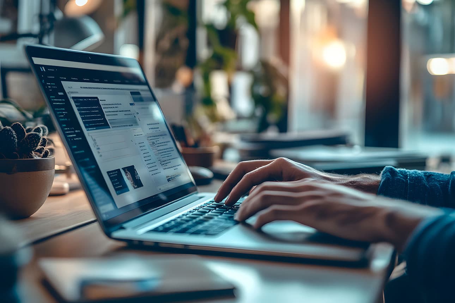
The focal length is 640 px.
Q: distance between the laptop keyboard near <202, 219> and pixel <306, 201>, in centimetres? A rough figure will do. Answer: 11 cm
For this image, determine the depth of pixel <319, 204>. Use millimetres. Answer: 579 mm
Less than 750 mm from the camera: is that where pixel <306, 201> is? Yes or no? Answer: yes
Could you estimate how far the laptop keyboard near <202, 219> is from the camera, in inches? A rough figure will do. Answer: 25 in
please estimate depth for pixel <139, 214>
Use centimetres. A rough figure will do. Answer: 64 cm
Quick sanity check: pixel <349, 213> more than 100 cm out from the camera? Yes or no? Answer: no
